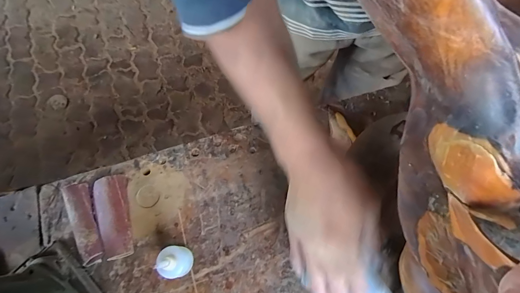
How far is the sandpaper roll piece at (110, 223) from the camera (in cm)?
40.1
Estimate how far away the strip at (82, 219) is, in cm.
40.3
